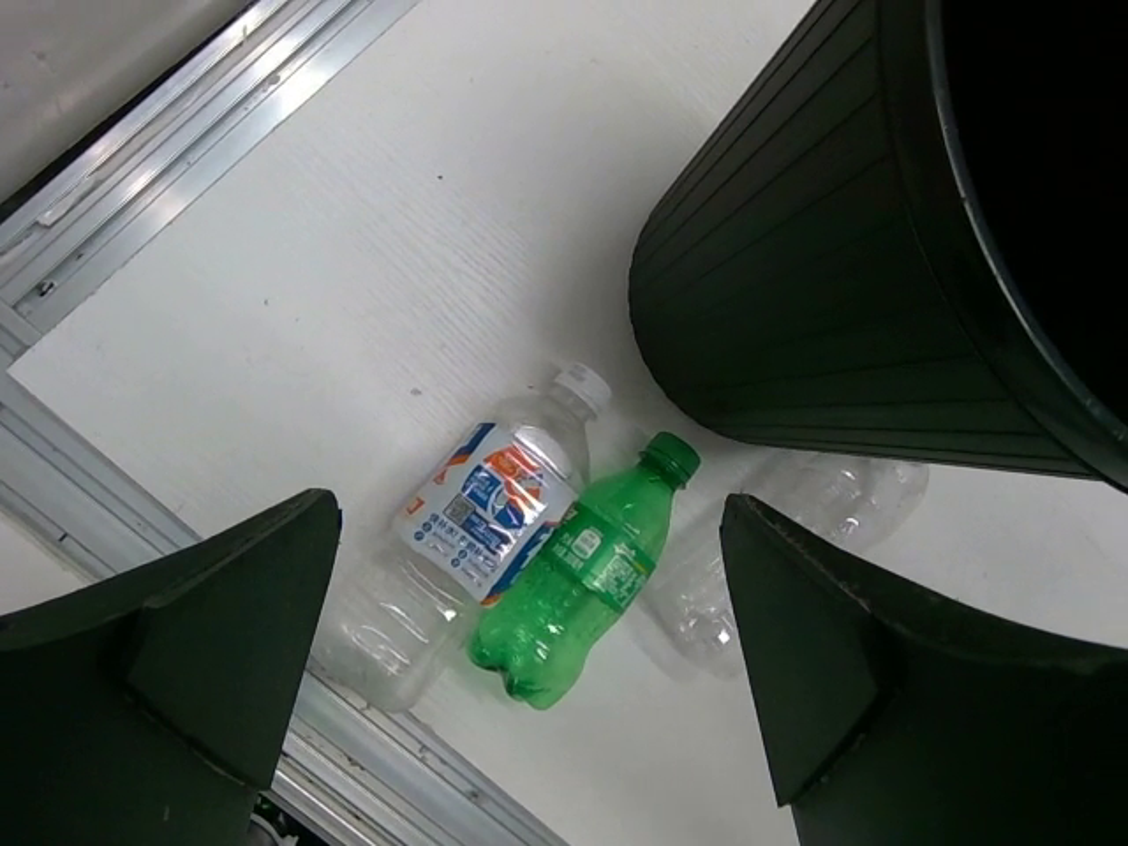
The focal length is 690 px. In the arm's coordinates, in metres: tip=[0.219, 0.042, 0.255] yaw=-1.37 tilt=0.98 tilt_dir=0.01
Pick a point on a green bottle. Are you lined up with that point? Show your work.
Green bottle: pixel (596, 559)
Where the gripper would land if it went straight down: (437, 492)
Offset right in the picture ≈ 0.080 m
Offset up in the picture ≈ -0.034 m
Picture right, in the arm's axes = (cos(yaw), sin(yaw)) = (cos(-1.37), sin(-1.37)) = (0.199, -0.980)
Picture up, in the arm's axes = (-sin(yaw), cos(yaw)) = (0.980, 0.199)
Move = offset right × picture right + offset up × picture up = 0.080 × (0.199, -0.980) + (-0.034) × (0.980, 0.199) = (-0.017, -0.085) m
Goal = tip + move = (0.219, 0.042) + (-0.017, -0.085) = (0.202, -0.043) m
Length of the move = √((-0.017)² + (-0.085)²) = 0.087 m
Lined up (within 0.02 m)? 0.087 ≥ 0.02, so no
